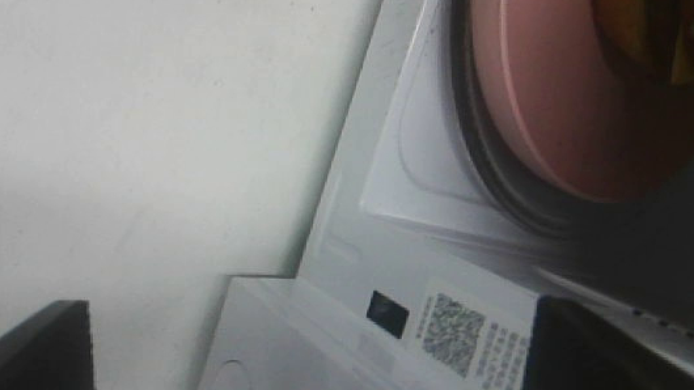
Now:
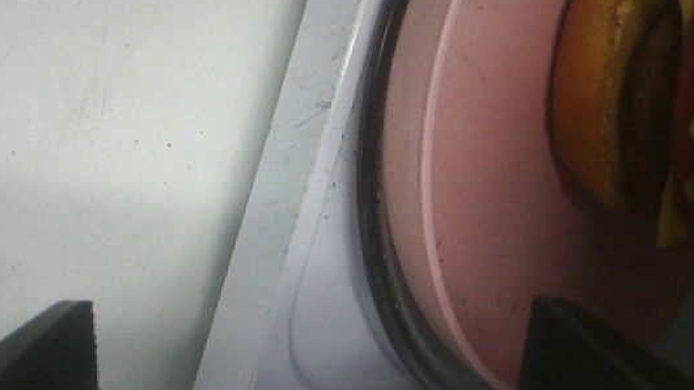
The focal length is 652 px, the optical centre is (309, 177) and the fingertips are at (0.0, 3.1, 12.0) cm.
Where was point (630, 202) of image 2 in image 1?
[652, 53]
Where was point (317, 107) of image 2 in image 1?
out of view
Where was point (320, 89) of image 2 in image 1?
out of view
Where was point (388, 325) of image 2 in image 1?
[471, 148]
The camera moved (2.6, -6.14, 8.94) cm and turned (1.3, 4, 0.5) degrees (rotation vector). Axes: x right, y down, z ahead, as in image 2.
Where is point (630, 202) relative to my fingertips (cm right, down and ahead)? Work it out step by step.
In image 1: (652, 53)
Lens distortion: small
Corrected for the turn = (652, 53) rotated by (-1.3, -4, -0.5) degrees = (594, 69)
Disparity in y = 69 - 202 = -133 px
Pixels from centre = 69 - 177 = -108 px
Depth = (focal length · move down - pixels from centre · move ahead) / disparity = (652 · (-6.14) - (-108) · 8.94) / (-133) = (-4003.28 - (-965.52)) / (-133) = -3037.76 / (-133) = 22.8 cm
Right of the camera = (x - centre x) · depth / focal length = (630 - 309) · 22.8 / 652 = 11.2 cm
Down from the camera = (y - centre y) · depth / focal length = (202 - 177) · 22.8 / 652 = 0.9 cm
Offset = (right, down, depth) - fingertips = (11.2, 0.9, 22.8) - (0.0, 3.1, 12.0) = (11.2, -2.2, 10.8) cm
Is that point where the fingertips would close? no
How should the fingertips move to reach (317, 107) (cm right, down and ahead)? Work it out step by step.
In image 1: out of view, so can't triangulate
Depth by eye ≈ 19.7 cm
Right of the camera = (x - centre x) · depth / focal length = (317 - 309) · 19.7 / 652 = 0.2 cm
Down from the camera = (y - centre y) · depth / focal length = (107 - 177) · 19.7 / 652 = -2.1 cm
Offset = (right, down, depth) - fingertips = (0.2, -2.1, 19.7) - (0.0, 3.1, 12.0) = (0.2, -5.2, 7.7) cm
Is that point where the fingertips would close? no
